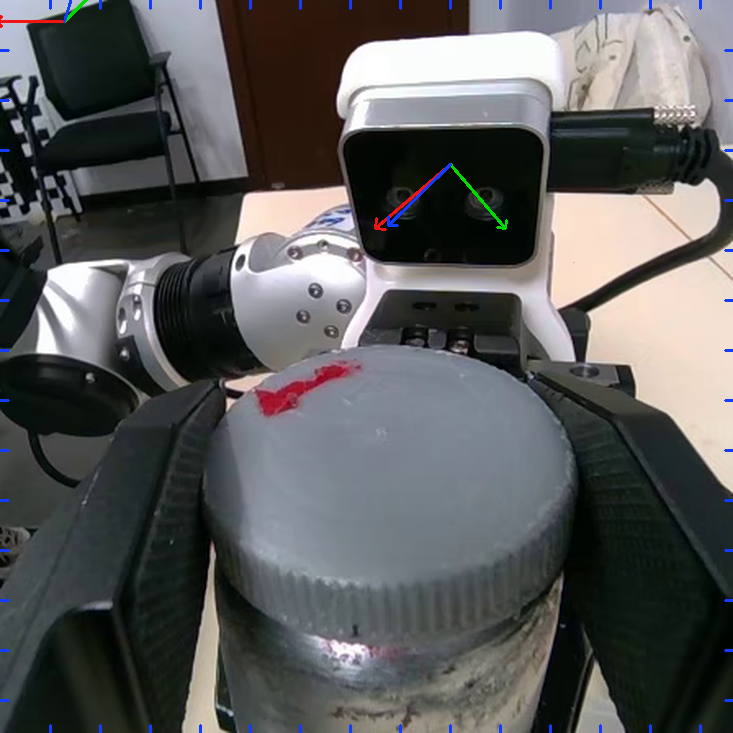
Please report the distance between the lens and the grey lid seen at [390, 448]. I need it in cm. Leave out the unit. 8.1
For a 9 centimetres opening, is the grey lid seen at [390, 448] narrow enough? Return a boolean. true
